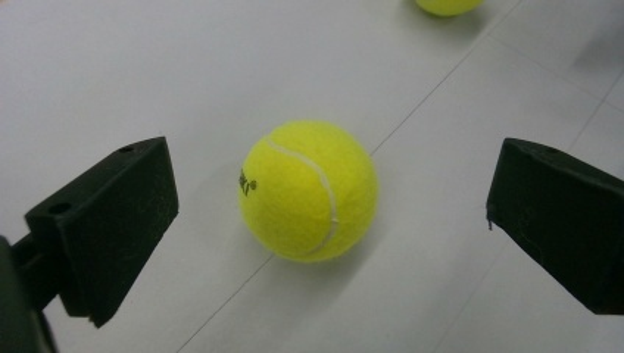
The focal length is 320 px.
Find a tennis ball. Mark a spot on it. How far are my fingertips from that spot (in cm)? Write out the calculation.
Where the fingertips would meet: pixel (325, 162), depth ≈ 10.8 cm
Tennis ball: pixel (308, 178), depth ≈ 12.5 cm
Ahead = object depth − fingertip depth = 12.5 − 10.8 = 1.7 cm
Right of the fingertips ≈ -0.6 cm
Down from the fingertips ≈ 0.5 cm
Straight-line distance = √(ahead² + right² + down²) = √(1.7² + (-0.6)² + 0.5²) = 1.9 cm
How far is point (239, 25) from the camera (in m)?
0.248
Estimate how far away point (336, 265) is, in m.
0.173
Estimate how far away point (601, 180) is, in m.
0.062
